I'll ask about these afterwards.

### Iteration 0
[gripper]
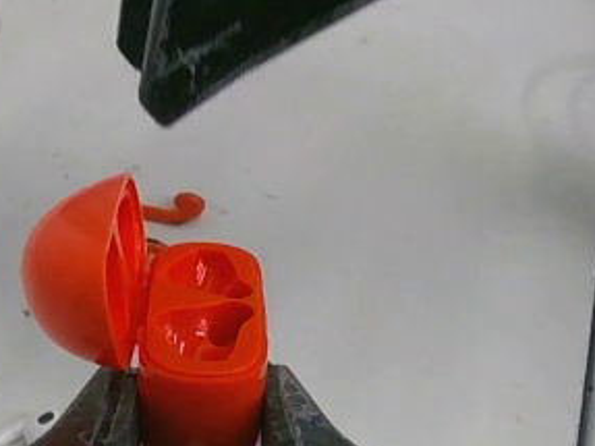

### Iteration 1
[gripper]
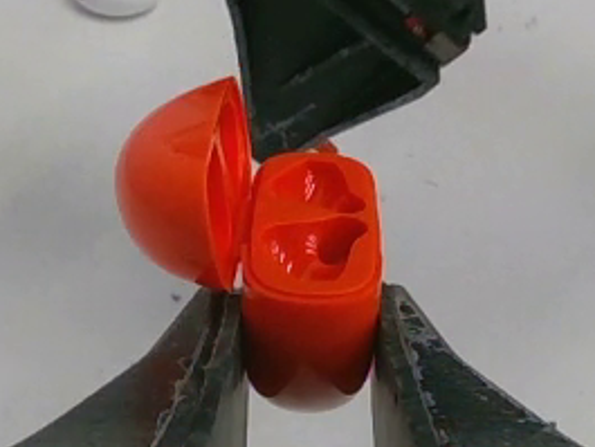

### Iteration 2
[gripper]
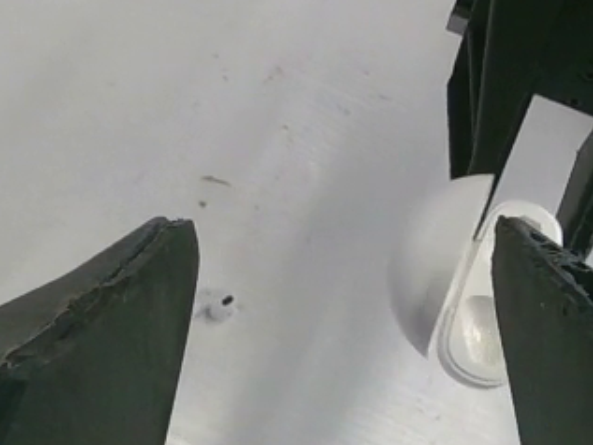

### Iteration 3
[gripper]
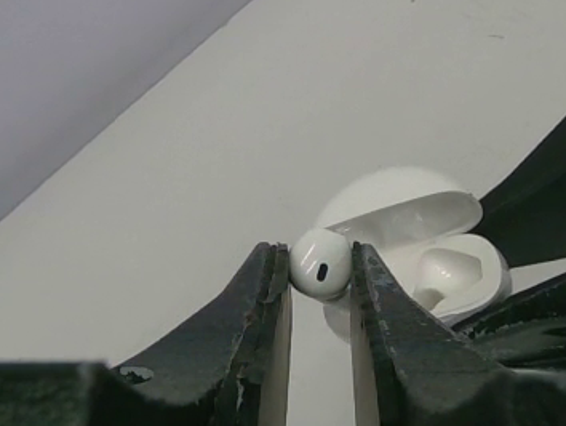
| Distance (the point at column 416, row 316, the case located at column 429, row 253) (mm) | 65 |
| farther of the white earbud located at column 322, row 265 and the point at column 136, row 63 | point at column 136, row 63 |
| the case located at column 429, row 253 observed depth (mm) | 161 |
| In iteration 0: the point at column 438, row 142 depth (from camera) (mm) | 485 |
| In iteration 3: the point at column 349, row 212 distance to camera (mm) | 160 |
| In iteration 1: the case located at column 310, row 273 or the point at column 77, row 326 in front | case located at column 310, row 273 |
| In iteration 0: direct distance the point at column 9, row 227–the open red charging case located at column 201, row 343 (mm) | 258 |
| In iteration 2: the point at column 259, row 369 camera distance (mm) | 379 |
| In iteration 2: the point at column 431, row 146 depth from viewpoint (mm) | 463 |
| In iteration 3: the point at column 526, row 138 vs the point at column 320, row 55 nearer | point at column 526, row 138 |
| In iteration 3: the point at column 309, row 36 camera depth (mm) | 601 |
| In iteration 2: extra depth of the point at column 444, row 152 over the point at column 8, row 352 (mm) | 380 |
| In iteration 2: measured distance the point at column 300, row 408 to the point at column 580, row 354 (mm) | 296 |
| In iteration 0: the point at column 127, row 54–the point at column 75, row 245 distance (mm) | 159 |
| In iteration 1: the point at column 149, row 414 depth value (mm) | 91 |
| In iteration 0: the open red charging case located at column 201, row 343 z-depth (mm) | 126 |
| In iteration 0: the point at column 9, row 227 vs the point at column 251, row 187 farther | point at column 251, row 187 |
